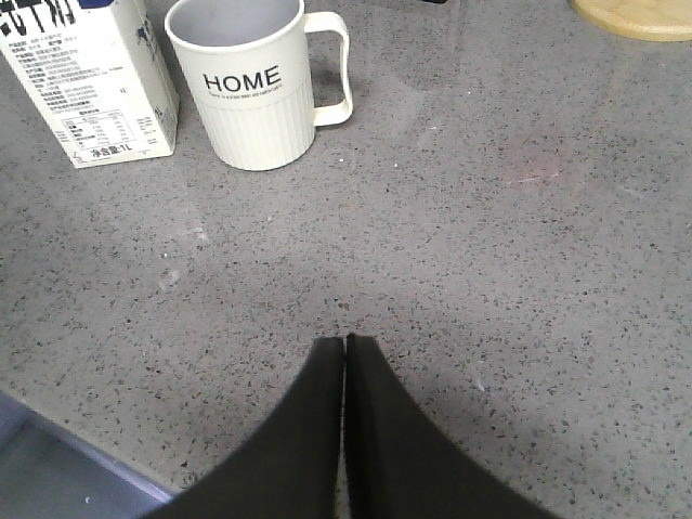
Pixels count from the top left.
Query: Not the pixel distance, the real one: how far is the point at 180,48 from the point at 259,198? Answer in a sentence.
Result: The vector from the point at 180,48 to the point at 259,198 has a length of 4.0 inches.
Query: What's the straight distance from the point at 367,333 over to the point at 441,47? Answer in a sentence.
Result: The 3D distance between the point at 367,333 and the point at 441,47 comes to 10.9 inches.
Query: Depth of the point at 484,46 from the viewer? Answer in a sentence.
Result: From where the picture was taken, the point at 484,46 is about 17.5 inches away.
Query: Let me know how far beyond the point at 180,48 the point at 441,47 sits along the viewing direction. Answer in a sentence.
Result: The depth of the point at 441,47 minus the depth of the point at 180,48 comes out to 5.7 inches.
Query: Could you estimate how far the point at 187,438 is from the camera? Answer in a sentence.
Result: The point at 187,438 lies at roughly 10.3 inches from the camera.
